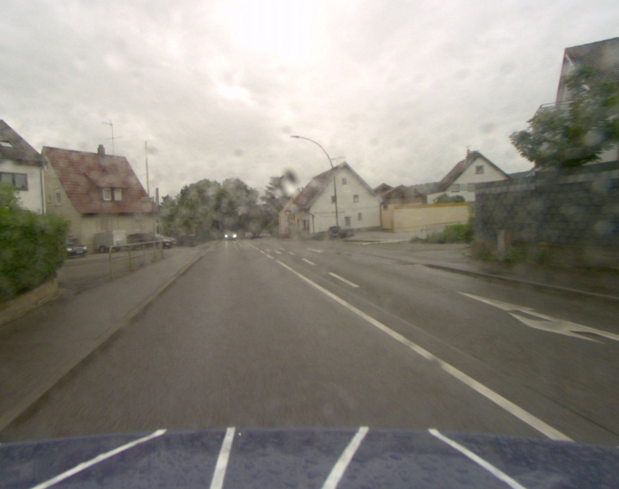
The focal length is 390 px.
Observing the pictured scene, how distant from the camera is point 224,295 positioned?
9.50 metres

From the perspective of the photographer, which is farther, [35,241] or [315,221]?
[315,221]

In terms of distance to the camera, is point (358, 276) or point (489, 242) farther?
point (489, 242)

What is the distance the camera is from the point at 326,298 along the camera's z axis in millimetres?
9369

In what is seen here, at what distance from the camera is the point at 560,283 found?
35.7 feet

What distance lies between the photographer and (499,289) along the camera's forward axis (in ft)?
36.4

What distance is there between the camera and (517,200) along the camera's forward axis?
1373 cm

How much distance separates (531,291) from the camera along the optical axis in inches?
403

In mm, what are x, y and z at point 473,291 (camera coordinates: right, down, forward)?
(3796, 1123, 10670)

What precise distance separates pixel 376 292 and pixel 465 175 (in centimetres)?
5587

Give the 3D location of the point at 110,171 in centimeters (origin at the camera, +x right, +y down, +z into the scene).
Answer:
(-1971, -715, 3551)

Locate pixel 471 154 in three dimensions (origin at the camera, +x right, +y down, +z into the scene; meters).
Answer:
(22.71, -13.35, 63.31)

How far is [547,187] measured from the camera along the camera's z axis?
12459 millimetres

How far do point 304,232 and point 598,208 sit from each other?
53.1 metres

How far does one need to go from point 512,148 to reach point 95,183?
102 ft

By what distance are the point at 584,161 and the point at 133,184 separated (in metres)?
35.4

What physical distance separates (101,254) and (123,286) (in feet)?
66.8

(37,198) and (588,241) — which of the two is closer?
(588,241)

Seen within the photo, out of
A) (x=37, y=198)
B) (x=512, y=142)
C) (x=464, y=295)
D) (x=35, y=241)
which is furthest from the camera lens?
(x=37, y=198)

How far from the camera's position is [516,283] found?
11.2 meters

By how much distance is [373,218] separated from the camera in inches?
2166

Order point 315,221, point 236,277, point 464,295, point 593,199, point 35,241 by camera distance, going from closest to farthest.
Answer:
1. point 35,241
2. point 464,295
3. point 593,199
4. point 236,277
5. point 315,221

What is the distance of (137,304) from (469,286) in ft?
27.9
